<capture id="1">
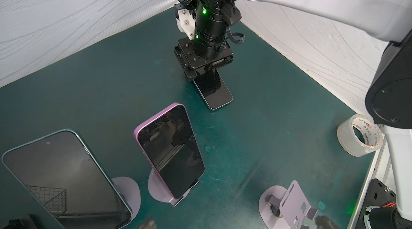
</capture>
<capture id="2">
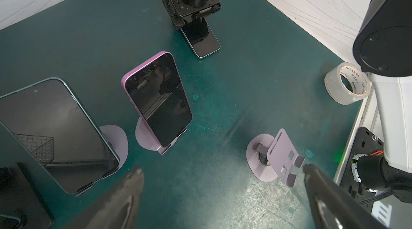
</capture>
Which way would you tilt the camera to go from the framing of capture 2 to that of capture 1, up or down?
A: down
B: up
B
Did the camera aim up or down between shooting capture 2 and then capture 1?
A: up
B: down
A
